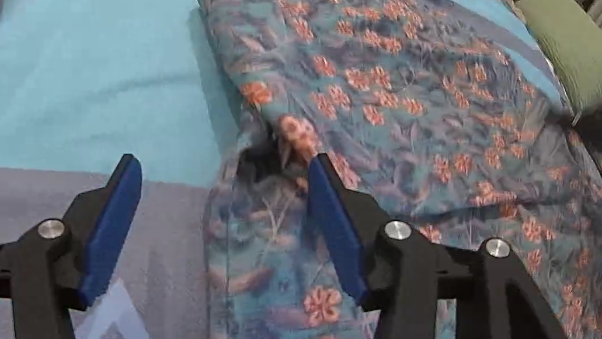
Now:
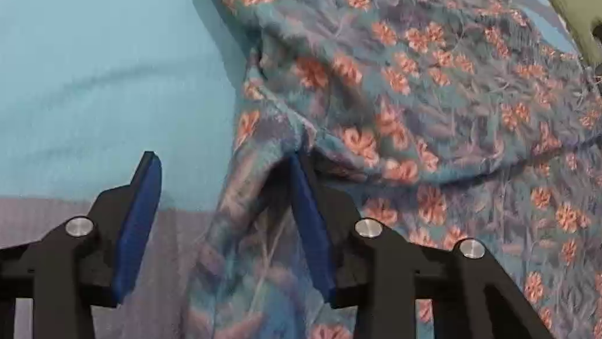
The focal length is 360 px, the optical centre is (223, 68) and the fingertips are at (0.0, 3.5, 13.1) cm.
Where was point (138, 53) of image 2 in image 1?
[150, 67]
